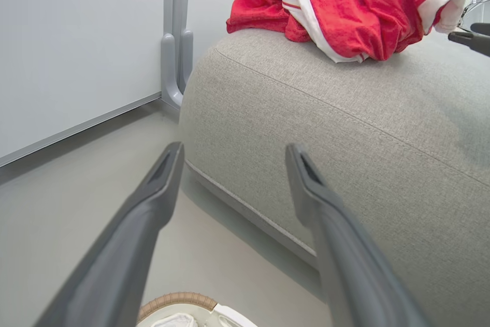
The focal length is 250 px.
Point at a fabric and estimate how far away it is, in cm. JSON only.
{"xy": [365, 13], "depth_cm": 33.3}
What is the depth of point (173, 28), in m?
0.656
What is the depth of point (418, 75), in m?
0.360
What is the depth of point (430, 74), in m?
0.370
